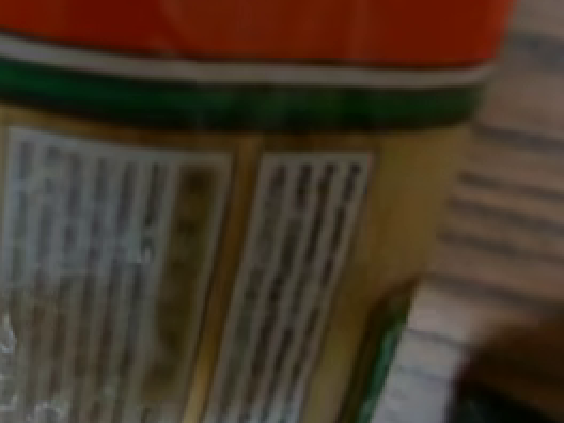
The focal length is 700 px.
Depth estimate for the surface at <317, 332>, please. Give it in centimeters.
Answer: Approx. 7.0 centimeters
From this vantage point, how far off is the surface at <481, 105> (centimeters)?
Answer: Approx. 8.8 centimeters
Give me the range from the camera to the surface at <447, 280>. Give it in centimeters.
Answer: Approx. 9.8 centimeters
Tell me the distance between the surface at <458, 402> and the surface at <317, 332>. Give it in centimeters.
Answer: Approx. 4.1 centimeters
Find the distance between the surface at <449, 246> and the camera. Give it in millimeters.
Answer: Approx. 96 millimeters
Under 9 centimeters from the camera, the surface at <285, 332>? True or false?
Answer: True
